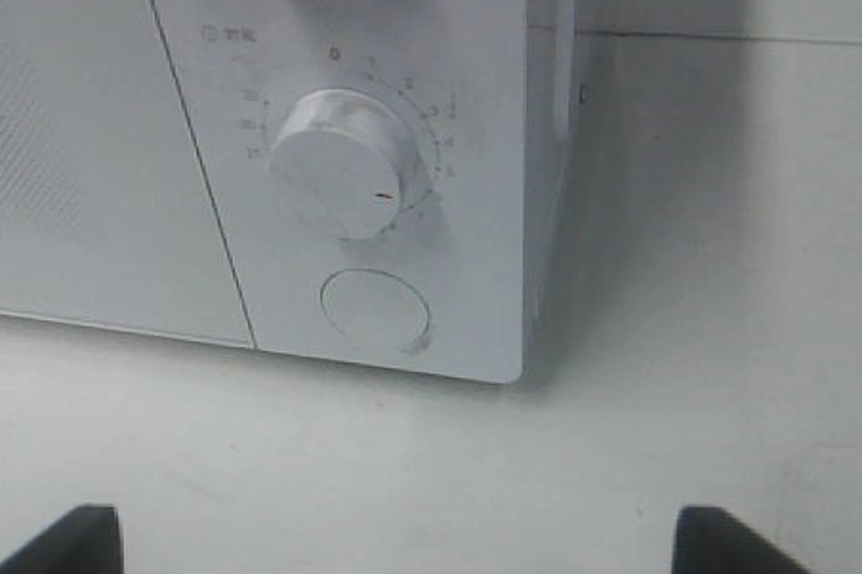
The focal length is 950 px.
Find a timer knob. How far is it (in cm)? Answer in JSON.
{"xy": [346, 155], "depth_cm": 23.8}
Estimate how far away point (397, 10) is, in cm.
22.3
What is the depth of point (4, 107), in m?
0.28
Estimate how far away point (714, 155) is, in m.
0.42
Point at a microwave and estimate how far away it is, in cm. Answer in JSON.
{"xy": [266, 126], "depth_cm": 25.9}
